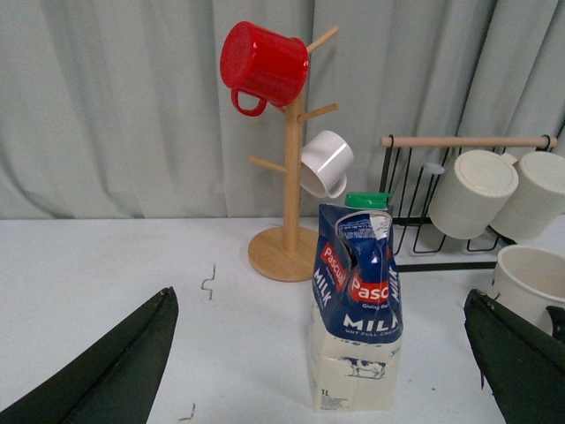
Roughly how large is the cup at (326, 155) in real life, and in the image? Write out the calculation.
Physical span ≈ 9.2 cm
Opposite edges: (316, 196), (333, 132)
Span in the image = √((333 − 316)² + (196 − 132)²) = 66 px
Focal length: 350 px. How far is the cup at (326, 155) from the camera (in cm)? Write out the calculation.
Depth = focal length × physical span / span in the image = 350 × 9.2 / 66 = 48.8 cm
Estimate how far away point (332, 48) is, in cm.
44.7
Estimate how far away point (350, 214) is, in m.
0.244
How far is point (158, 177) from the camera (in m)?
0.547
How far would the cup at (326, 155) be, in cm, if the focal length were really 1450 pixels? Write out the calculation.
Depth = focal length × physical span / span in the image = 1450 × 9.2 / 66 = 202.1 cm
